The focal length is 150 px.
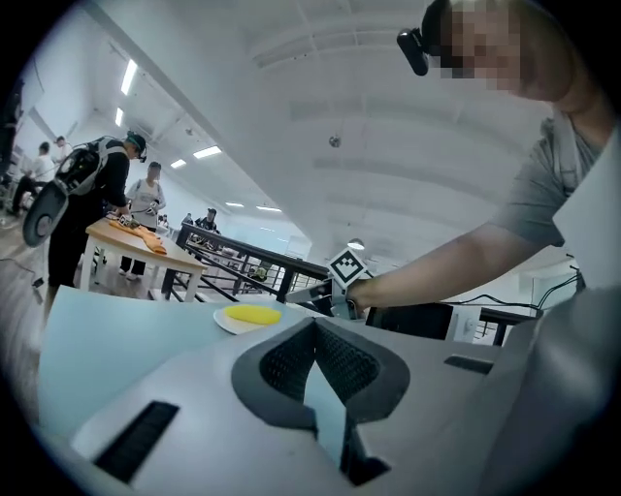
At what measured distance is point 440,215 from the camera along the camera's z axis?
336.9 centimetres

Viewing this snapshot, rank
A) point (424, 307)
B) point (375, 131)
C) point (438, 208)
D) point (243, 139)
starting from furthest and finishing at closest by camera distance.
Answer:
point (438, 208) → point (375, 131) → point (243, 139) → point (424, 307)

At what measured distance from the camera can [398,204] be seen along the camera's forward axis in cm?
370.3

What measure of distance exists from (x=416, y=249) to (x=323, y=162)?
4.902 meters

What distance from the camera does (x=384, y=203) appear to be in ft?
12.677

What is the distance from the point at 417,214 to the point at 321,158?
3148 mm

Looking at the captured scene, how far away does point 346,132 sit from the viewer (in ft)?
7.539

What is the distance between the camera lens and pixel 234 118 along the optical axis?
1404mm

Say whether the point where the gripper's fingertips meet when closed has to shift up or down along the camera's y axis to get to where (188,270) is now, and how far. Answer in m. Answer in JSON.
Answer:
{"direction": "down", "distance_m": 0.113}

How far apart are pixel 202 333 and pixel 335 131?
324.2cm

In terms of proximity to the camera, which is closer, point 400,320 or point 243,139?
point 400,320

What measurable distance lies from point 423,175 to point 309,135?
102.42 inches

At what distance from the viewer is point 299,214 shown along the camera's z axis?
4207 millimetres

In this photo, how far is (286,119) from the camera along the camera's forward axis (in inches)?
87.10

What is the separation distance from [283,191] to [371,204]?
2.561m

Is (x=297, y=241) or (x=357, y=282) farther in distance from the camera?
(x=297, y=241)

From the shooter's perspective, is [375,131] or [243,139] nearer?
[243,139]

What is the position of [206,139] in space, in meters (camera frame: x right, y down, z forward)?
(-3.185, -3.219, 3.247)

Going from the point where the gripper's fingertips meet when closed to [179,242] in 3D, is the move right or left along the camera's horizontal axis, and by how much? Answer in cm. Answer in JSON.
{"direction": "left", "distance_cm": 151.1}

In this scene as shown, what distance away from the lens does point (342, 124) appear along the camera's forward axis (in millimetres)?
2167

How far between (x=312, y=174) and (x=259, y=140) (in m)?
1.959

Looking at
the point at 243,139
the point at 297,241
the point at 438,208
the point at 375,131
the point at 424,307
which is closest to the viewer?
the point at 424,307

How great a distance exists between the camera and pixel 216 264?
3.571 ft

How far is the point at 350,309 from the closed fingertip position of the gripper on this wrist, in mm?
233

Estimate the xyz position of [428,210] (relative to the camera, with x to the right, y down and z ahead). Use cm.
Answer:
(324.1, -100.8, 341.0)

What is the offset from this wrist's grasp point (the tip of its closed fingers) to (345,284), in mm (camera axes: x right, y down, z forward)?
(62, 25, 184)

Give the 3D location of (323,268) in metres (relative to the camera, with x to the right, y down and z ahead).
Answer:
(0.063, 0.123, 0.804)
